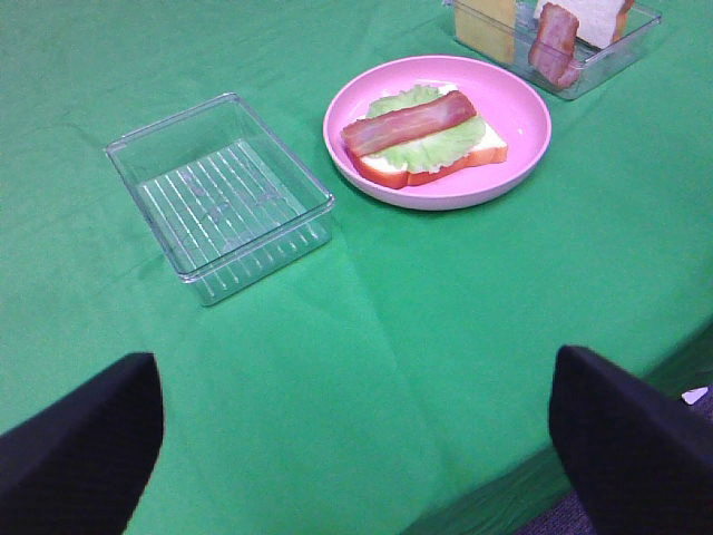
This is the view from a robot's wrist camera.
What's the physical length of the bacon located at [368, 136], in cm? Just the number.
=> 12.5
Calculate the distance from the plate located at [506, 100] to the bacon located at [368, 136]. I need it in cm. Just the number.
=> 15.2
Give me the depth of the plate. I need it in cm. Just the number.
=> 55.5
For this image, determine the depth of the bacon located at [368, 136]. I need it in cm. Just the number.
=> 51.3
